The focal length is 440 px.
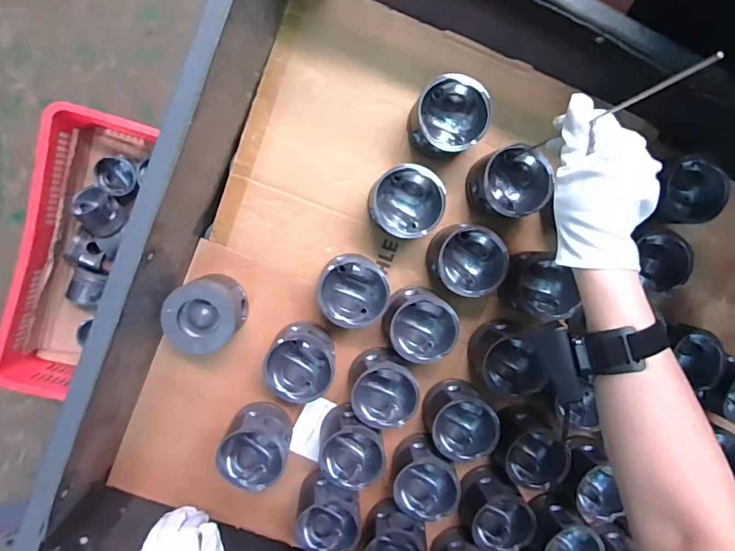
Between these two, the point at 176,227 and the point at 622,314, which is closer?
the point at 622,314

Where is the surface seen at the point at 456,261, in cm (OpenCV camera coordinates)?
(11.4, -1.8, 56.1)

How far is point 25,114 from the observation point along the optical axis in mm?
1012

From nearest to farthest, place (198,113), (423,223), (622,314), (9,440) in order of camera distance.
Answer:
(622,314), (198,113), (423,223), (9,440)

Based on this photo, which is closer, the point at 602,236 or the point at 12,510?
the point at 602,236

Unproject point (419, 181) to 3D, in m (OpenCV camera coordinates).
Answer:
(0.062, -0.111, 0.517)

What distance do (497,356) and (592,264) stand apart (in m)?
0.256

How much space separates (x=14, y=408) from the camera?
108.3cm

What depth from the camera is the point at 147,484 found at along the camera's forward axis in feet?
2.002

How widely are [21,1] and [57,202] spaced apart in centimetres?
43.9

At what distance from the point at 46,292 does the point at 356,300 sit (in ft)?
2.674

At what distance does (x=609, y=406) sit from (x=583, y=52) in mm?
421

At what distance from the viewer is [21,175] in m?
1.046

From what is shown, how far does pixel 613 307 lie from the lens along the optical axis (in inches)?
14.06

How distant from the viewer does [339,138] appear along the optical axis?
0.563 metres

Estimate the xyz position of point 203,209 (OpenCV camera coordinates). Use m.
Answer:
(-0.202, -0.082, 0.536)

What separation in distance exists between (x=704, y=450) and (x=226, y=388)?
1.719 feet

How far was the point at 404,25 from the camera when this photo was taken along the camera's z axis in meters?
0.531

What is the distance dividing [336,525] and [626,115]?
2.233 ft

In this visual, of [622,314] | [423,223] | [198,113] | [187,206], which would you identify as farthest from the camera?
[423,223]

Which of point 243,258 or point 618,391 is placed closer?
point 618,391

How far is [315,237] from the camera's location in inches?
22.83

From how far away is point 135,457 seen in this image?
61.2 centimetres
